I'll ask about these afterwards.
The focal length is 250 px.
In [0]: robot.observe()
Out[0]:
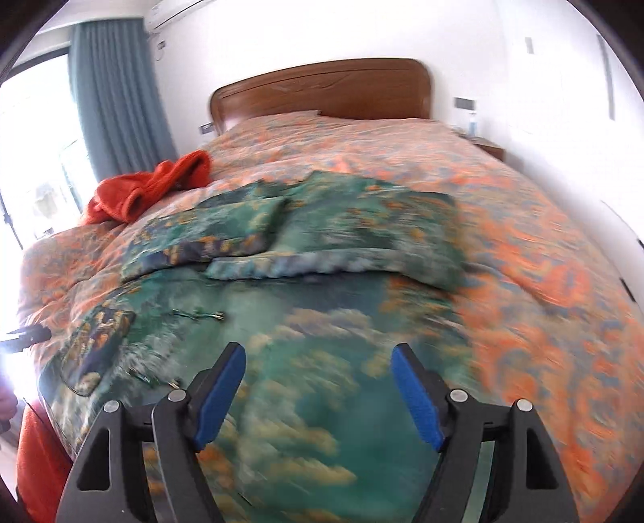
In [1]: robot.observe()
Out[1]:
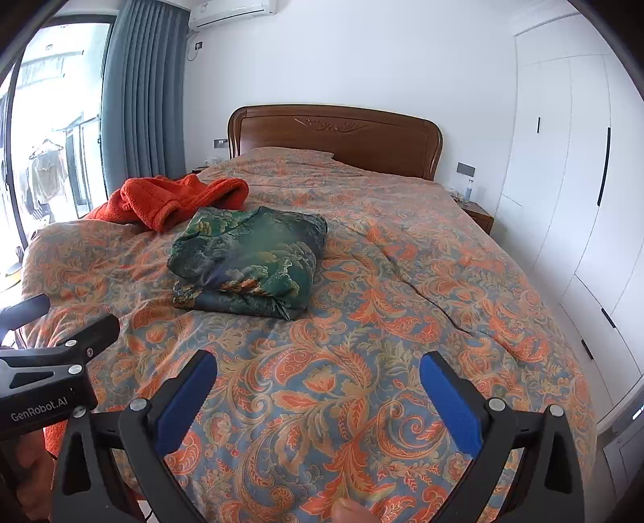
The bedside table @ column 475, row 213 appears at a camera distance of 1.591 m.
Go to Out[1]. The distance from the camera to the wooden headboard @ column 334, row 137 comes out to 1.750 m.
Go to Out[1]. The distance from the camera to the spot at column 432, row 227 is 0.816 m.
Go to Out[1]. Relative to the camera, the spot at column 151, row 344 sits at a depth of 0.337 m.
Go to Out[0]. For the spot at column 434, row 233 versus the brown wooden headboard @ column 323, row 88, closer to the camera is the spot at column 434, row 233.
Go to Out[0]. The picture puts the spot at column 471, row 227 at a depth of 0.347 m.
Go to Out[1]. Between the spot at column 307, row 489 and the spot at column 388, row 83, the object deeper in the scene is the spot at column 388, row 83.
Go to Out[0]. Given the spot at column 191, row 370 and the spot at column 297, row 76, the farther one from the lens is the spot at column 297, row 76.
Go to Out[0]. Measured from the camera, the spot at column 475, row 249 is 0.308 m away.
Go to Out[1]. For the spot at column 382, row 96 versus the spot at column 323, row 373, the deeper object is the spot at column 382, row 96.
